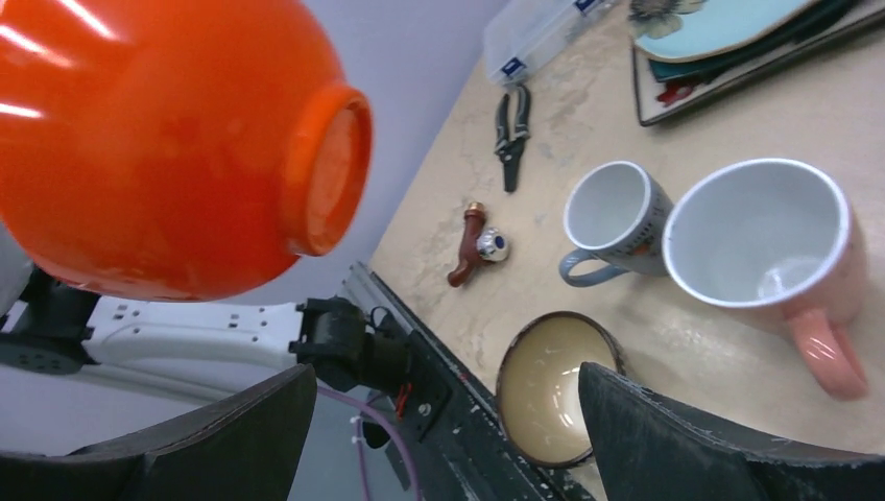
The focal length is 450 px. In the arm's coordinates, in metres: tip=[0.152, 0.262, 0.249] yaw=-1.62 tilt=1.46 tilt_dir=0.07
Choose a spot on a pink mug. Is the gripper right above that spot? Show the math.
Pink mug: at (763, 235)
Going straight down, the gripper lands at: (743, 474)
Offset right in the picture ~ 0.076 m
Offset up in the picture ~ 0.116 m
Picture right, in the arm's axes = (cos(yaw), sin(yaw)) = (cos(-1.62), sin(-1.62)) = (-0.049, -0.999)
Picture up, in the arm's axes = (-sin(yaw), cos(yaw)) = (0.999, -0.049)
Move = offset right * picture right + offset up * picture up = 0.076 * (-0.049, -0.999) + 0.116 * (0.999, -0.049) = (0.112, -0.082) m
Goal = tip + move = (0.152, 0.262) + (0.112, -0.082) = (0.264, 0.180) m
Distance to move = sqrt(0.112**2 + (-0.082)**2) = 0.139 m
Lined up (within 0.02 m)? 0.139 >= 0.02, so no
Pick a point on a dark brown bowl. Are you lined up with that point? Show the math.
Dark brown bowl: at (564, 339)
Going straight down, the gripper lands at: (743, 474)
Offset right in the picture ~ -0.081 m
Offset up in the picture ~ 0.111 m
Picture right, in the arm's axes = (cos(yaw), sin(yaw)) = (cos(-1.62), sin(-1.62)) = (-0.049, -0.999)
Picture up, in the arm's axes = (-sin(yaw), cos(yaw)) = (0.999, -0.049)
Move = offset right * picture right + offset up * picture up = -0.081 * (-0.049, -0.999) + 0.111 * (0.999, -0.049) = (0.115, 0.075) m
Goal = tip + move = (0.152, 0.262) + (0.115, 0.075) = (0.267, 0.337) m
Distance to move = sqrt(0.115**2 + 0.075**2) = 0.137 m
Lined up (within 0.02 m)? 0.137 >= 0.02, so no
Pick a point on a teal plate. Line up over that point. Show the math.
Teal plate: at (687, 30)
Going straight down, the gripper lands at: (743, 474)
Offset right in the picture ~ 0.107 m (measured in the arm's xy plane; from this camera angle, the point appears left of the landing spot)
Offset up in the picture ~ 0.334 m
Picture right, in the arm's axes = (cos(yaw), sin(yaw)) = (cos(-1.62), sin(-1.62)) = (-0.049, -0.999)
Picture up, in the arm's axes = (-sin(yaw), cos(yaw)) = (0.999, -0.049)
Move = offset right * picture right + offset up * picture up = 0.107 * (-0.049, -0.999) + 0.334 * (0.999, -0.049) = (0.328, -0.123) m
Goal = tip + move = (0.152, 0.262) + (0.328, -0.123) = (0.480, 0.139) m
Distance to move = sqrt(0.328**2 + (-0.123)**2) = 0.350 m
Lined up before moving (within 0.02 m)? 0.350 >= 0.02, so no
